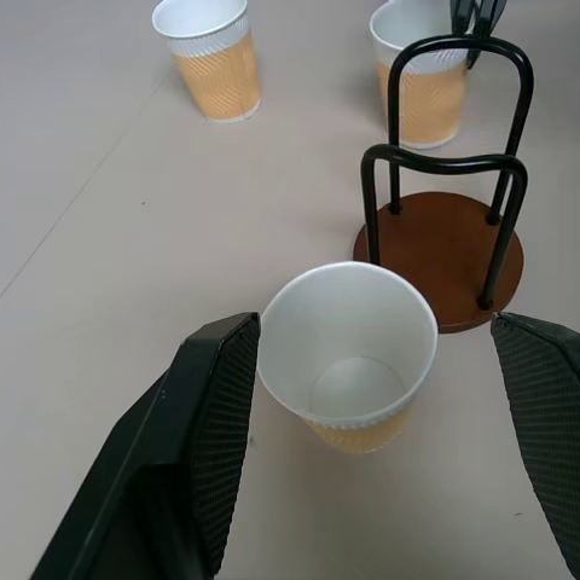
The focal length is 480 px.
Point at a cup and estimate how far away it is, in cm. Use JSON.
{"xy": [208, 35], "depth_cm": 34.1}
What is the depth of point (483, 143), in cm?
36.0
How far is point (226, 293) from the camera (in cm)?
32.1
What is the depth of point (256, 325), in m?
0.10
